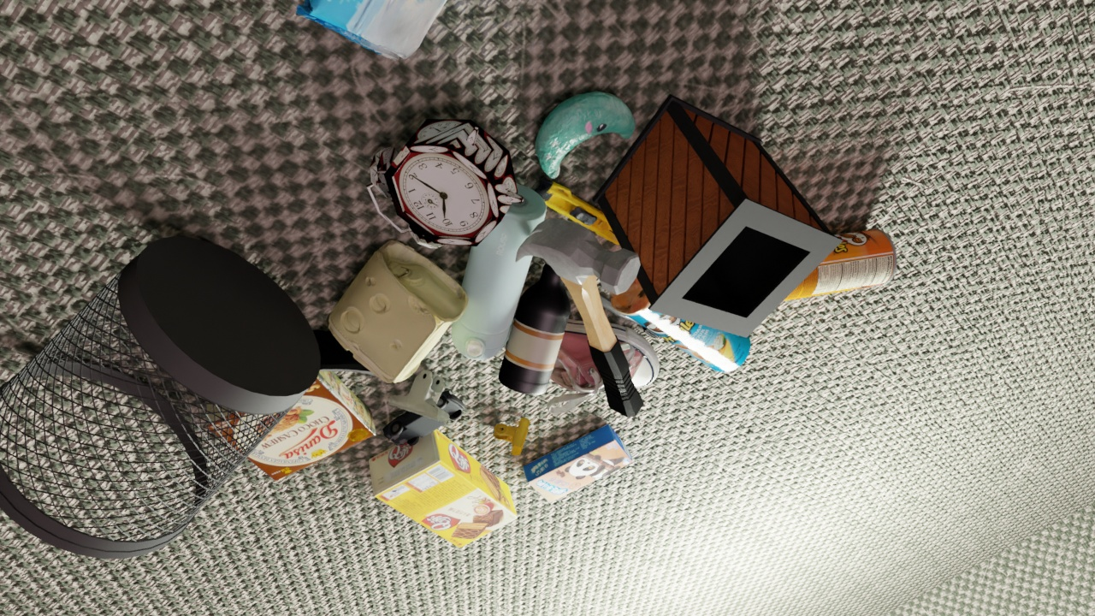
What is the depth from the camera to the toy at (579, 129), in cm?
76.9
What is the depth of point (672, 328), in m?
0.946
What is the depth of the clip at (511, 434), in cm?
110.4
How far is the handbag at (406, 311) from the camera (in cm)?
83.3
